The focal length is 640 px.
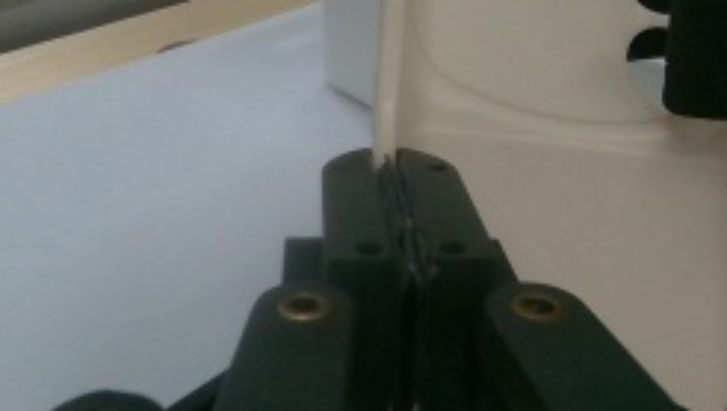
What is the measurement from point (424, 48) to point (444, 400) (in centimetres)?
7.1

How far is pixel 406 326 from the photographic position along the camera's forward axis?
8.1cm

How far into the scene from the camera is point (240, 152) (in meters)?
0.336

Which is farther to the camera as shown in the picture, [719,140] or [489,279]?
[719,140]

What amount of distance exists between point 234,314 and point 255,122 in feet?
0.447

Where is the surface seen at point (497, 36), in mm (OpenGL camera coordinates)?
(27, 34, -129)

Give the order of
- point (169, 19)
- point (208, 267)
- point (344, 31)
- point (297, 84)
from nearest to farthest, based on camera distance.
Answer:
point (208, 267) < point (344, 31) < point (297, 84) < point (169, 19)

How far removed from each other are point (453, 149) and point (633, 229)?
0.040 meters

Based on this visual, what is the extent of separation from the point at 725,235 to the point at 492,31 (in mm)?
65

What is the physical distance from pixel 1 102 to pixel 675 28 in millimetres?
395

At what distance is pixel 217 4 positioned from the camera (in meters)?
0.520

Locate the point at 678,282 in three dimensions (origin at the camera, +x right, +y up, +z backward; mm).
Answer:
(63, -15, -134)

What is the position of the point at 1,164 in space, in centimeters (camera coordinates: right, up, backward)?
(-18.2, 2.1, -31.0)

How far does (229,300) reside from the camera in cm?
26.1

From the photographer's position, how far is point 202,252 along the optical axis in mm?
279

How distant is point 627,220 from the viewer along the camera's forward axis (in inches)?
5.19

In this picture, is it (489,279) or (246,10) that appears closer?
(489,279)

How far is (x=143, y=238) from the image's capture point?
282mm

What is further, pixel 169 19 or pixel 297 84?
pixel 169 19

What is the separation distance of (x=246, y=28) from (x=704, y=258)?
0.370 m

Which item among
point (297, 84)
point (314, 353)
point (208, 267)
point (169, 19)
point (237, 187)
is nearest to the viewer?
point (314, 353)

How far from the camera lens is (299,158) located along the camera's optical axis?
0.336 meters

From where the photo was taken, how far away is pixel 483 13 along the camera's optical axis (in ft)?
0.421
